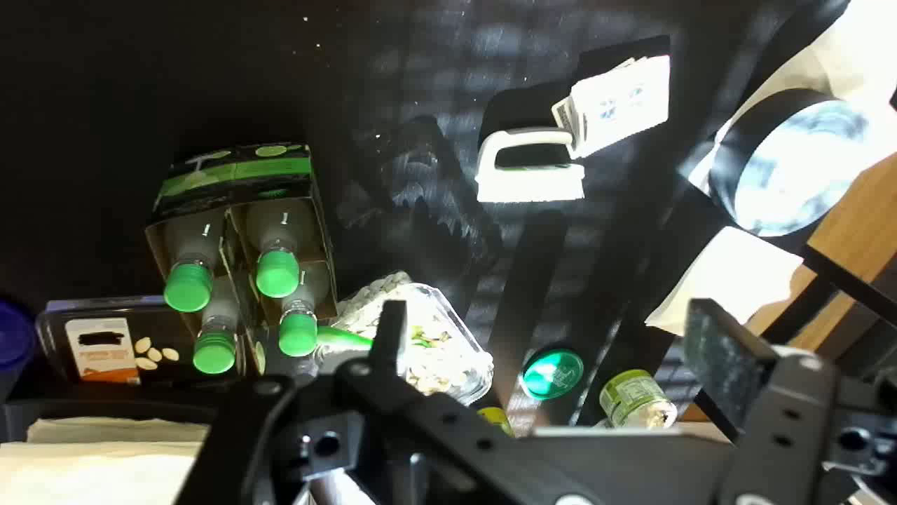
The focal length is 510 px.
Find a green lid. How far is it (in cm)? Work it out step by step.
Pixel: (553, 373)
Endpoints: (524, 388), (580, 360)
Apparent span = sqrt((580 - 524)^2 + (388 - 360)^2) = 63 px
Actual span: about 8.5 cm
Depth = focal length * actual span / apparent span = 510 * 8.5 / 63 = 68.8 cm
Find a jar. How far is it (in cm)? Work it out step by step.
Pixel: (634, 400)
Endpoints: (599, 397), (668, 399)
Apparent span = sqrt((668 - 599)^2 + (399 - 397)^2) = 69 px
Actual span: about 9.5 cm
Depth = focal length * actual span / apparent span = 510 * 9.5 / 69 = 70.2 cm
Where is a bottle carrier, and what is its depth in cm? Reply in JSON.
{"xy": [235, 178], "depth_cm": 40.1}
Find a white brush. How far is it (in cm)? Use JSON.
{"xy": [530, 185], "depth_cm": 51.3}
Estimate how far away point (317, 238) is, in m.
0.386
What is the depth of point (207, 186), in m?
0.393
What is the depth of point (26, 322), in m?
0.484
